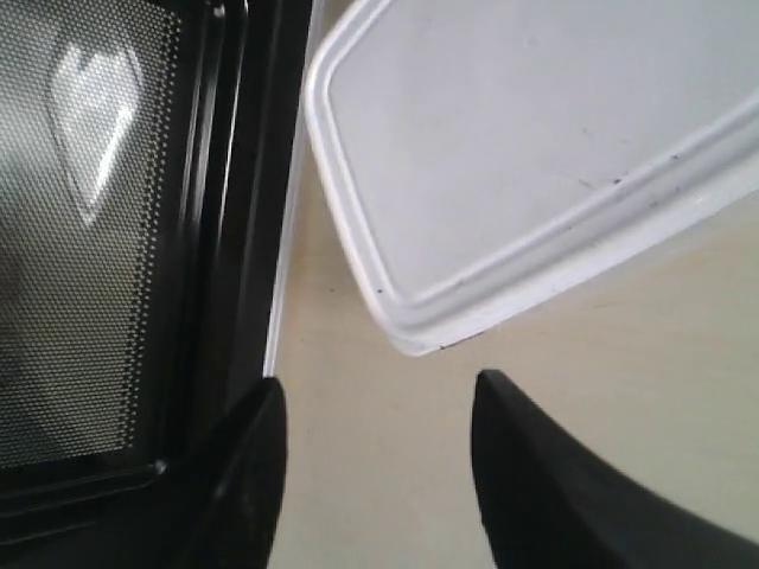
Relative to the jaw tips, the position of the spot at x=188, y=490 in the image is lower.
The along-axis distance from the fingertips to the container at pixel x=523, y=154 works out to 7.5 centimetres.
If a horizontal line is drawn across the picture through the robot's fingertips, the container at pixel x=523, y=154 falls above it.
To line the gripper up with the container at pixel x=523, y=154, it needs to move 4.3 centimetres right.
